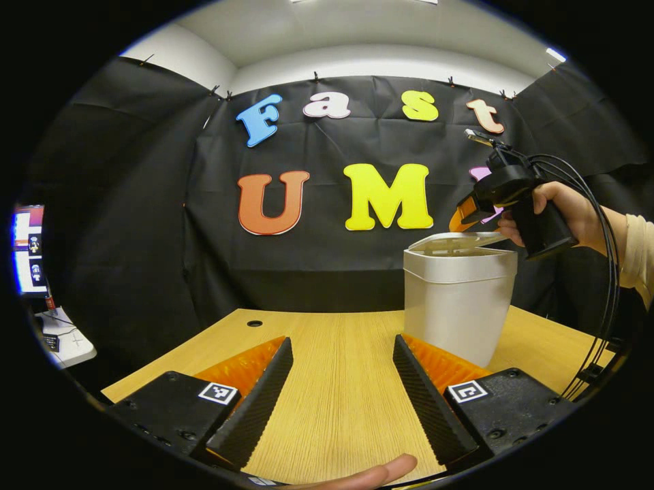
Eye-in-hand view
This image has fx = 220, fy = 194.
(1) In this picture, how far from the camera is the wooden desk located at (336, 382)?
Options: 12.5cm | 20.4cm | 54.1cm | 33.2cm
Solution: 33.2cm
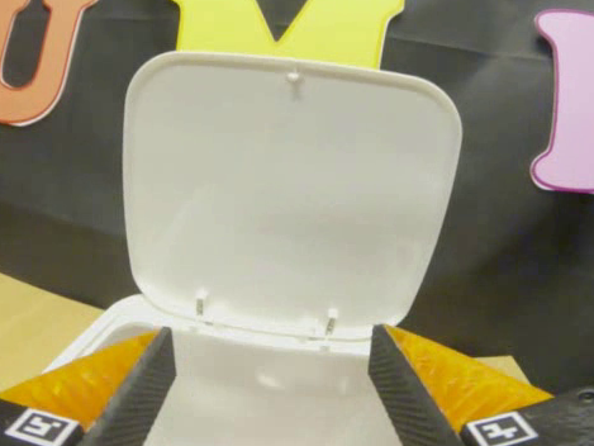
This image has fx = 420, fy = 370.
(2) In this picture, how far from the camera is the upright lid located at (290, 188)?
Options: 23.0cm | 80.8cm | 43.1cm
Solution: 23.0cm
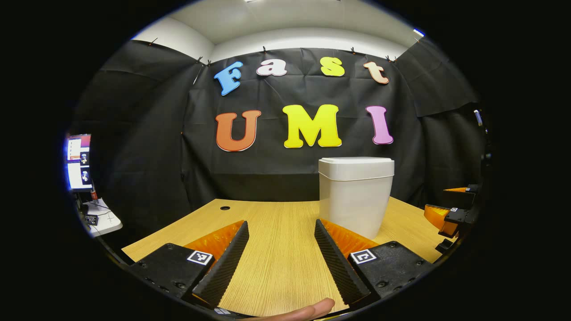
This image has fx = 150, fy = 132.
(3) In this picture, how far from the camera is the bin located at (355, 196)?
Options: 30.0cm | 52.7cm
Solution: 30.0cm
